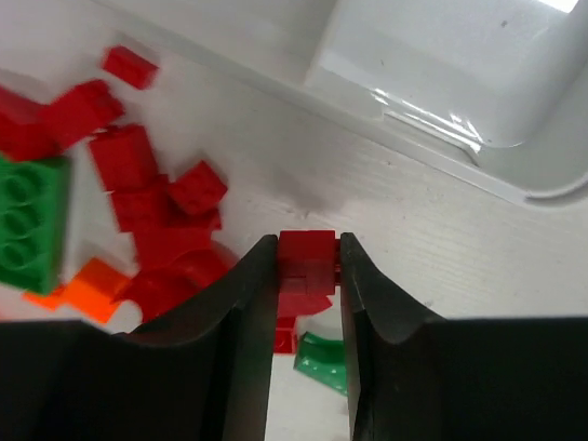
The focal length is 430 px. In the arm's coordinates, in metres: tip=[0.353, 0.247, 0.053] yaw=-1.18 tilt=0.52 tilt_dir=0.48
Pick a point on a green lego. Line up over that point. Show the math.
Green lego: at (319, 360)
Spot straight below the gripper: (310, 243)
Offset right in the image ≈ 0.001 m
Offset up in the image ≈ -0.069 m
Image right, in the arm's axes = (cos(yaw), sin(yaw)) = (cos(-1.18), sin(-1.18)) = (0.381, -0.925)
Image up, in the arm's axes = (-sin(yaw), cos(yaw)) = (0.925, 0.381)
Move = offset right * image right + offset up * image up = 0.001 * (0.381, -0.925) + (-0.069) * (0.925, 0.381) = (-0.063, -0.027) m
New position = tip + move = (0.353, 0.247) + (-0.063, -0.027) = (0.290, 0.220) m
Distance to move = sqrt((-0.063)^2 + (-0.027)^2) = 0.069 m
Lined up before moving (within 0.02 m)? 0.069 >= 0.02, so no
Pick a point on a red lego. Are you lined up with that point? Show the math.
Red lego: at (122, 63)
Spot straight below the gripper: (310, 243)
Offset right in the image ≈ -0.064 m
Offset up in the image ≈ 0.060 m
Image right, in the arm's axes = (cos(yaw), sin(yaw)) = (cos(-1.18), sin(-1.18)) = (0.381, -0.925)
Image up, in the arm's axes = (-sin(yaw), cos(yaw)) = (0.925, 0.381)
Move = offset right * image right + offset up * image up = -0.064 * (0.381, -0.925) + 0.060 * (0.925, 0.381) = (0.031, 0.082) m
New position = tip + move = (0.353, 0.247) + (0.031, 0.082) = (0.384, 0.329) m
Distance to move = sqrt(0.031^2 + 0.082^2) = 0.088 m
Lined up (within 0.02 m)? 0.088 >= 0.02, so no
